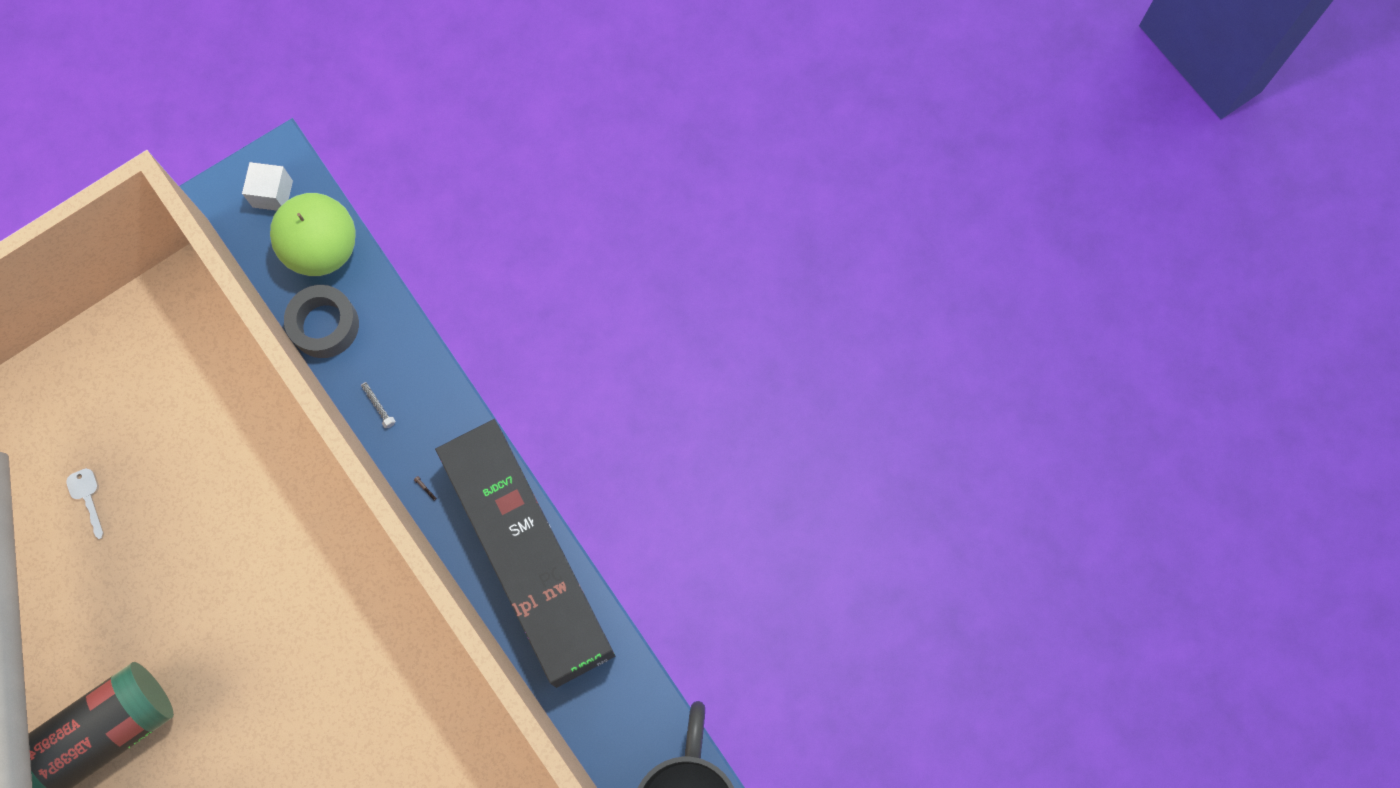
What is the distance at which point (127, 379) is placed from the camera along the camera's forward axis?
1041mm

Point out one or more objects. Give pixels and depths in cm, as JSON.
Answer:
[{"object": "mug", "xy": [688, 771], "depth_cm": 96.2}, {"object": "key", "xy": [86, 493], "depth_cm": 101.5}]

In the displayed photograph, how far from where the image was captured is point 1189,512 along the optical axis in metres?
1.854

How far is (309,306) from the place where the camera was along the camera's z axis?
105.0cm

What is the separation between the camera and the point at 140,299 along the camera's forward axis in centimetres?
105.8

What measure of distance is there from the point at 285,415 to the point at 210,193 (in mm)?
190

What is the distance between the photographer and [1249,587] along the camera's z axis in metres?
1.827

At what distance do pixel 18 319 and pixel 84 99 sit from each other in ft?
3.767

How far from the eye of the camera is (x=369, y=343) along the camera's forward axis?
105.1 centimetres

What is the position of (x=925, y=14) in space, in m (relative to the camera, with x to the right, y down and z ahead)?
(0.325, -0.547, 2.054)

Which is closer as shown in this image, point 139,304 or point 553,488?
point 139,304

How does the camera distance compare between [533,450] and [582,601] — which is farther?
[533,450]

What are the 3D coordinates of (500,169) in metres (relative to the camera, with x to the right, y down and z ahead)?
(-0.279, -0.314, 1.993)

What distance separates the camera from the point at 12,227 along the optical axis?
197.5 centimetres

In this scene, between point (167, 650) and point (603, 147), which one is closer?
point (167, 650)

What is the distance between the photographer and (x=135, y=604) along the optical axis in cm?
99.7

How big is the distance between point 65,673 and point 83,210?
319mm

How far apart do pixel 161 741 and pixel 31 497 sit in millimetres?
203
